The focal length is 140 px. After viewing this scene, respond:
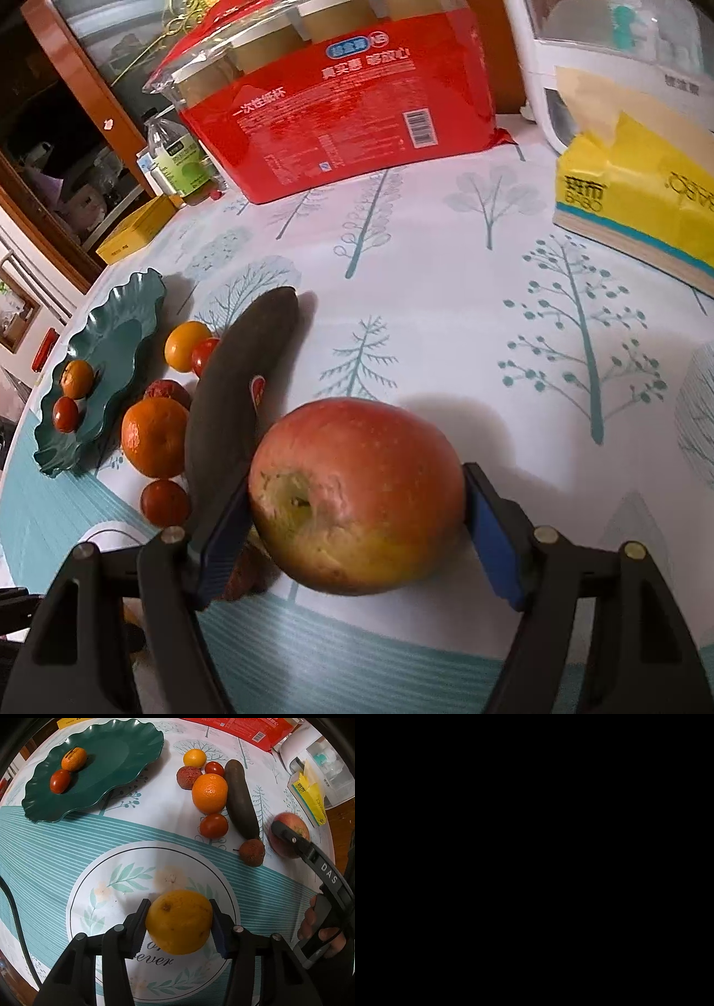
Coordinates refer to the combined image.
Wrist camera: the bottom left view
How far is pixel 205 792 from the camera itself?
114 mm

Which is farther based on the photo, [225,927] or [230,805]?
[230,805]

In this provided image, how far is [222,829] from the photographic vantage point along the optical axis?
12.8cm

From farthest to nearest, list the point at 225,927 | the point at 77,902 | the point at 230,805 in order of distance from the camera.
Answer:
the point at 230,805
the point at 77,902
the point at 225,927

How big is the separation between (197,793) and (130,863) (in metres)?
0.096

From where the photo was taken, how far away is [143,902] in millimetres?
111

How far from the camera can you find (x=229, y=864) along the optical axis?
0.490ft

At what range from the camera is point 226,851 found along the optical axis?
0.151 meters

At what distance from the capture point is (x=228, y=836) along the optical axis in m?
0.153

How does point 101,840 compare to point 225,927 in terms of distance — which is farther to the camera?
point 101,840

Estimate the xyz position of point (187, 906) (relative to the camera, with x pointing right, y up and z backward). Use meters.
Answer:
(0.007, -0.026, -0.090)

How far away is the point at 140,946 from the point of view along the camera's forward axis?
81mm

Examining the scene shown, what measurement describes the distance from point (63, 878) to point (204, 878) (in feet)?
0.523

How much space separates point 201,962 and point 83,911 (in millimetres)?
144

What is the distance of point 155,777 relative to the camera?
0.146 m

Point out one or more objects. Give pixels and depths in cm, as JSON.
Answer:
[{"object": "green plate", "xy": [124, 778], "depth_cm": 11.7}, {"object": "yellow orange", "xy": [179, 922], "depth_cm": 8.4}]

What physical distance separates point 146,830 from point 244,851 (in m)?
0.109

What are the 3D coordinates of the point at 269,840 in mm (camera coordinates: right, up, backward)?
(138, 42, -167)
